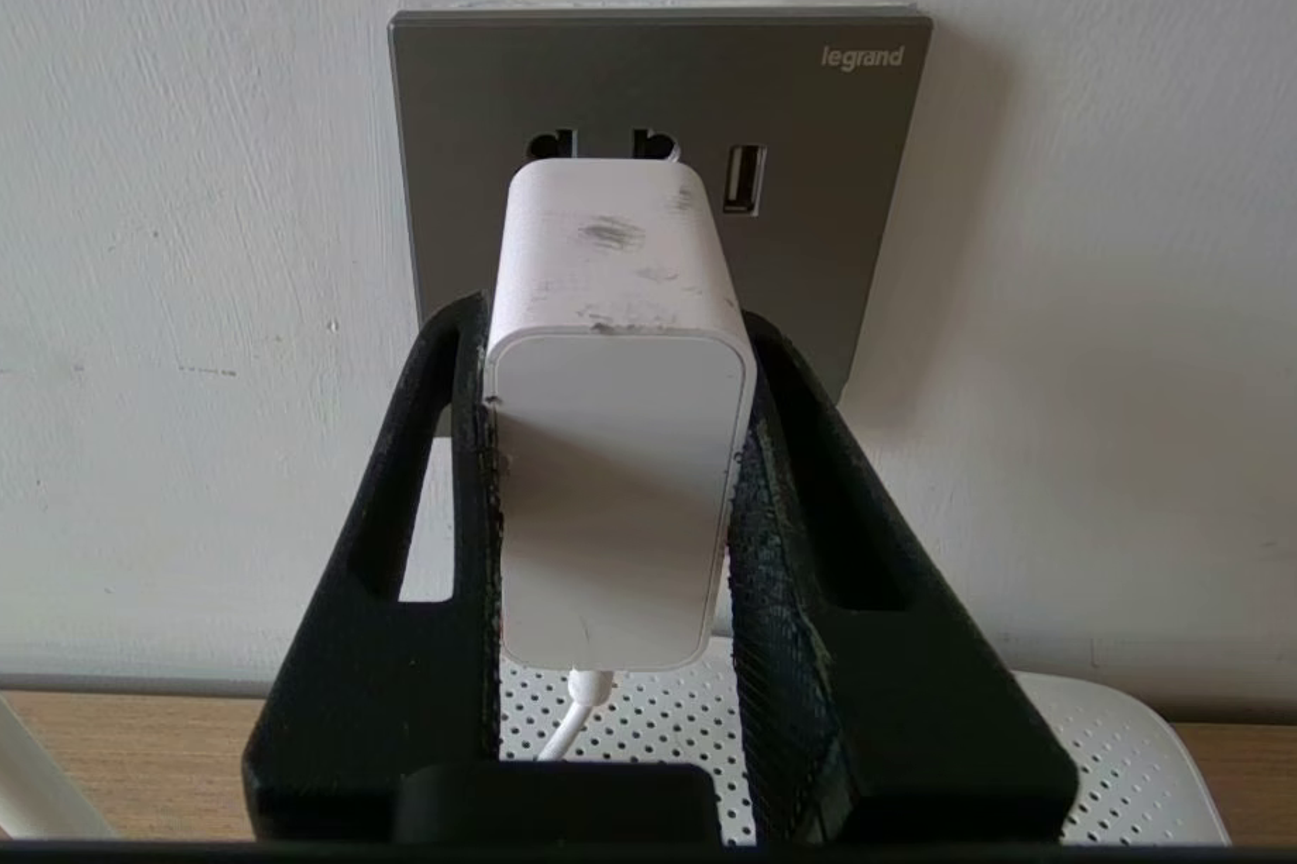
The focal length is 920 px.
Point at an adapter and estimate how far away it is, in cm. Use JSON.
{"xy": [615, 415], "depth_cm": 10.3}
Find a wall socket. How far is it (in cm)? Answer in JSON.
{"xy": [832, 172], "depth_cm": 15.2}
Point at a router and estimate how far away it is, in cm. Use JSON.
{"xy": [1114, 753], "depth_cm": 20.6}
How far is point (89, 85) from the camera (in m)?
0.158
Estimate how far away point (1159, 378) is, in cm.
18.4
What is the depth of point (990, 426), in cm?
19.2
